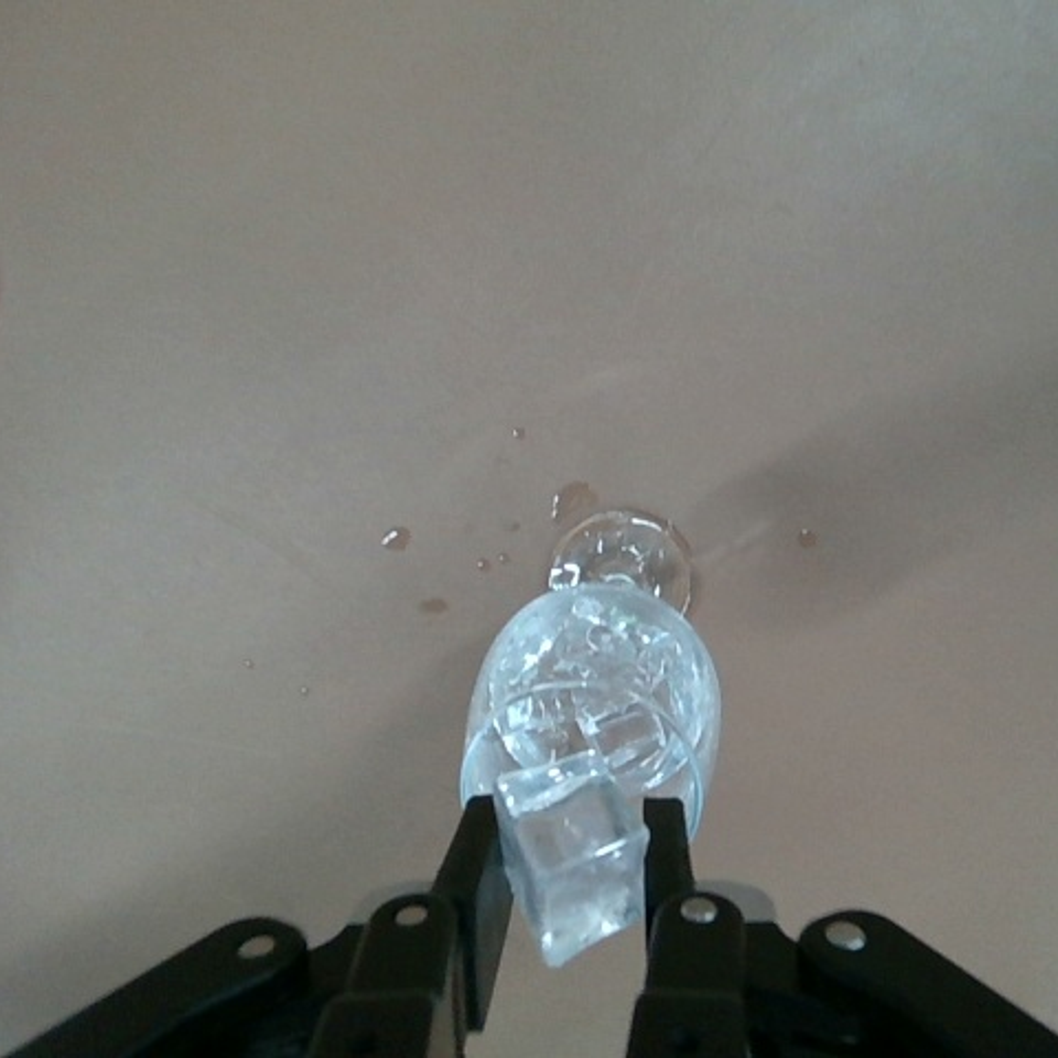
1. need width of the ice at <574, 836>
2.4 centimeters
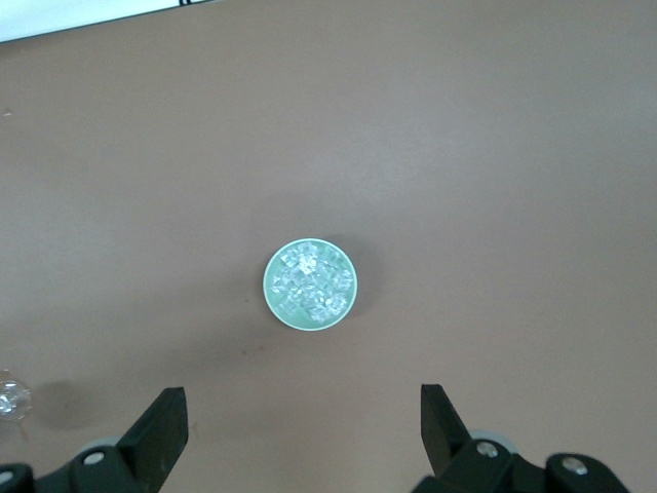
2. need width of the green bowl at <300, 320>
13.5 centimeters
